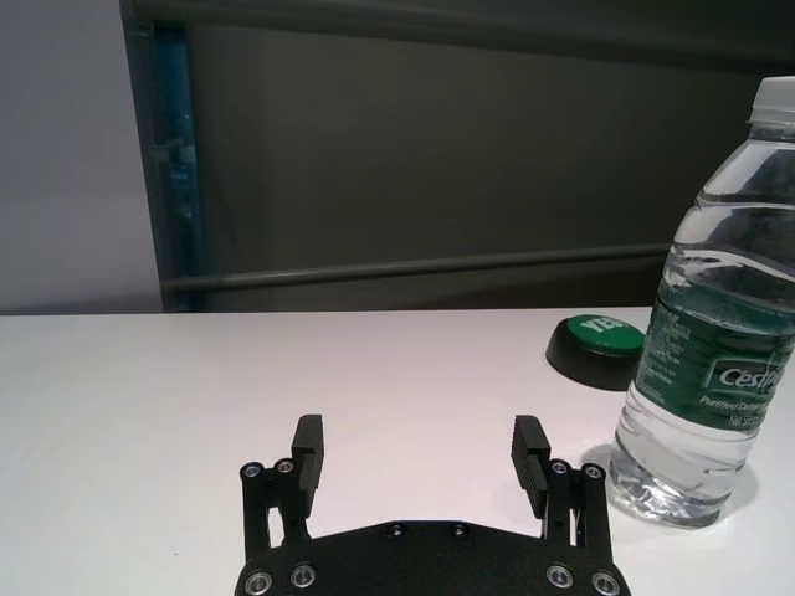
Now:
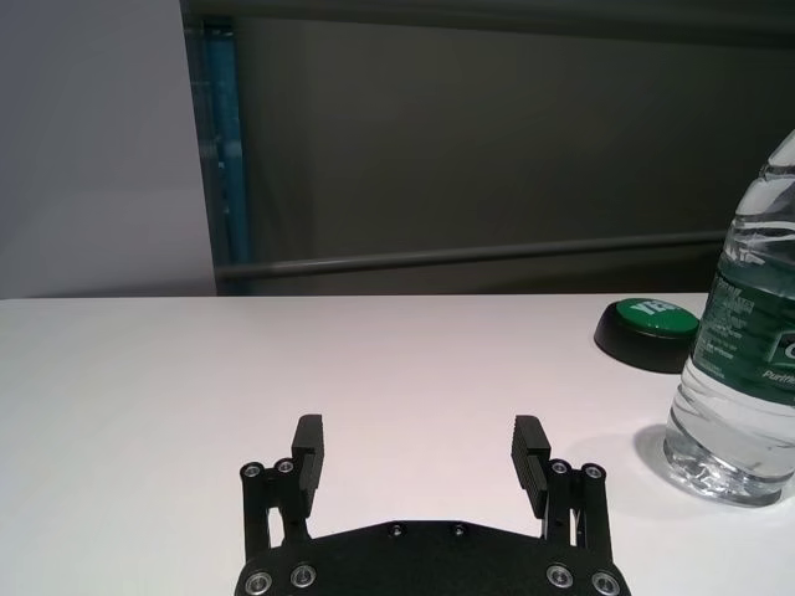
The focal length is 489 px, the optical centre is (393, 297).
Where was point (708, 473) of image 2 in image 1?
[651, 495]
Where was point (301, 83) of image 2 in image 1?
[257, 91]
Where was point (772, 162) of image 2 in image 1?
[706, 190]
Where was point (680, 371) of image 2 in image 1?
[626, 390]
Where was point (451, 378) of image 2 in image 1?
[402, 398]
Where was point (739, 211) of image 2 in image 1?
[677, 239]
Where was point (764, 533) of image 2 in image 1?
[702, 555]
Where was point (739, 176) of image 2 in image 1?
[686, 192]
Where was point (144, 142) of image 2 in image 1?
[83, 150]
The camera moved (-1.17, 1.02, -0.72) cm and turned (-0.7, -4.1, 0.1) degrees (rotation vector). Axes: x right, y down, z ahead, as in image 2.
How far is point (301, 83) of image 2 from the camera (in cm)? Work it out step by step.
In image 1: (257, 91)
Lens distortion: small
Corrected for the turn = (257, 91) rotated by (0.7, 4.1, -0.1) degrees = (293, 88)
Shift in x = 293 - 301 = -8 px, too small to triangulate
Estimated depth ≈ 81.2 cm
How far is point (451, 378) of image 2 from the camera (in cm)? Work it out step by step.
In image 1: (402, 398)
Lens distortion: small
Corrected for the turn = (402, 398) rotated by (0.7, 4.1, -0.1) degrees = (437, 392)
Shift in x = 437 - 451 = -14 px
Pixels from centre = 437 - 393 = 44 px
Depth = (focal length · move right - pixels from centre · move ahead) / shift = (489 · (-1.17) - 44 · (-0.72)) / (-14) = (-572.13 - (-31.68)) / (-14) = -540.45 / (-14) = 38.6 cm
